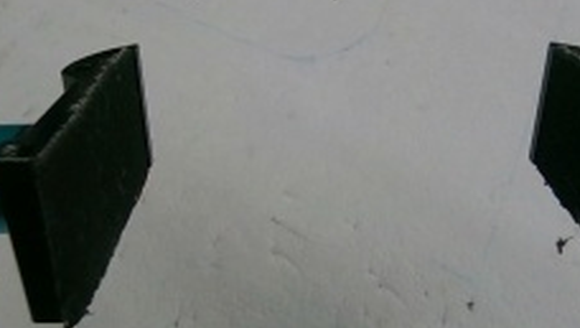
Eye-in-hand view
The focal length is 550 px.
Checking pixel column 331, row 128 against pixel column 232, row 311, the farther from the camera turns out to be pixel column 331, row 128.
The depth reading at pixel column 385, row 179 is 7 inches.
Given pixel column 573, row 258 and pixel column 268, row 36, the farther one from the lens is pixel column 268, row 36.
